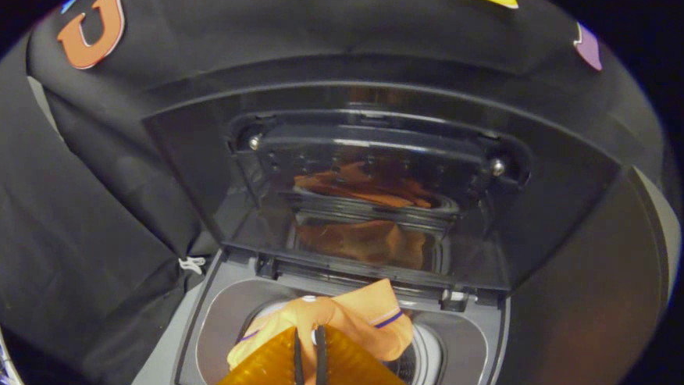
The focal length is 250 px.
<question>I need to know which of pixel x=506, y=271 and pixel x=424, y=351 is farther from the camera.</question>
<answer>pixel x=424, y=351</answer>
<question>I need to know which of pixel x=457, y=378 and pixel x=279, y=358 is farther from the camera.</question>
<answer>pixel x=457, y=378</answer>
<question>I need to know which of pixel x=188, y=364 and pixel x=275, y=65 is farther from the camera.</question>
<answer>pixel x=275, y=65</answer>
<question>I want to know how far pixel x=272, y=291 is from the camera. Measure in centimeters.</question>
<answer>about 27.6 cm</answer>
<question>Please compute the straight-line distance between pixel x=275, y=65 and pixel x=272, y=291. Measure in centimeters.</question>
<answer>about 42.6 cm</answer>
